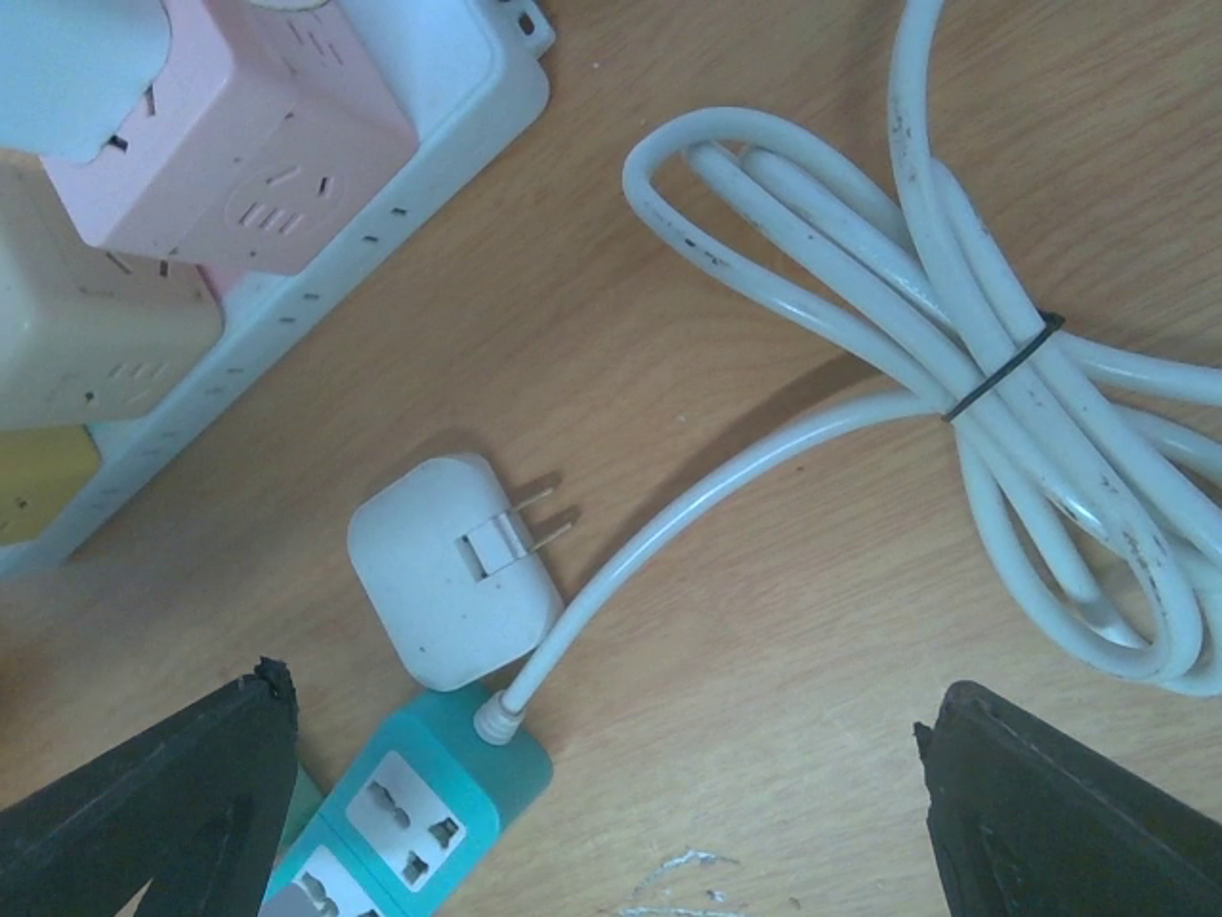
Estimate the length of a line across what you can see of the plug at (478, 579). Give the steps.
Physical span: about 6.4 cm
Edge pixels: (420, 466), (519, 656)
Span in pixels = sqrt((519 - 420)^2 + (656 - 466)^2) = 214 px
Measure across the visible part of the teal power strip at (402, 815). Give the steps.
Physical span: about 4.9 cm
Edge pixels: (349, 768), (468, 873)
Span in pixels = sqrt((468 - 349)^2 + (873 - 768)^2) = 159 px
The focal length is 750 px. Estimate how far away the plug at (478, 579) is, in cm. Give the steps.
Distance = focal length * physical span / span in pixels = 750 * 6.4 / 214 = 22.4 cm
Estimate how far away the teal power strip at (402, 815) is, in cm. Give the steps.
Distance = focal length * physical span / span in pixels = 750 * 4.9 / 159 = 23.1 cm
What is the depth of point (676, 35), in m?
0.201
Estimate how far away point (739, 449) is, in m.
0.206
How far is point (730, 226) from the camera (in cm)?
20.0
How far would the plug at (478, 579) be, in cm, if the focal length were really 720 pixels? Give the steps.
Distance = focal length * physical span / span in pixels = 720 * 6.4 / 214 = 21.5 cm
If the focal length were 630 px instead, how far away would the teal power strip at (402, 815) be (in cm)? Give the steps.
Distance = focal length * physical span / span in pixels = 630 * 4.9 / 159 = 19.4 cm
